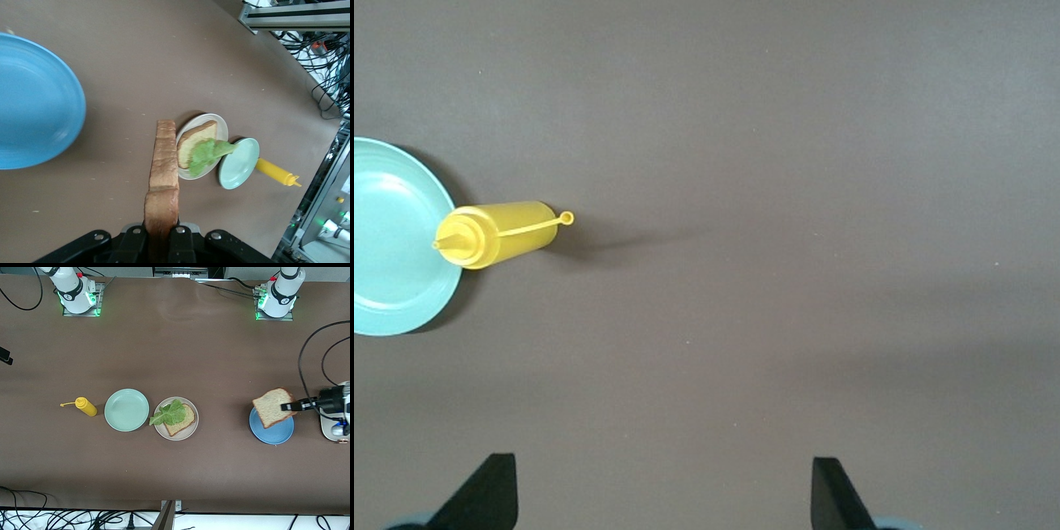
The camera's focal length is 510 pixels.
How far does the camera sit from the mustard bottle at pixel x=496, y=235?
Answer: 38.4 cm
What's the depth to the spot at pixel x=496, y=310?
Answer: 53.1 cm
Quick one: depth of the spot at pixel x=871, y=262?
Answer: 51.0 cm
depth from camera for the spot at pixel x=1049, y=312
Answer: 51.2 cm
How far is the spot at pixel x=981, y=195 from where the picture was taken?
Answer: 49.6 cm
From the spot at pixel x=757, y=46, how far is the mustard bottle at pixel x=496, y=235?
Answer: 29.4 cm
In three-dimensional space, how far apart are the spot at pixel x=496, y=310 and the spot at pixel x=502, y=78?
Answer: 23.3 cm
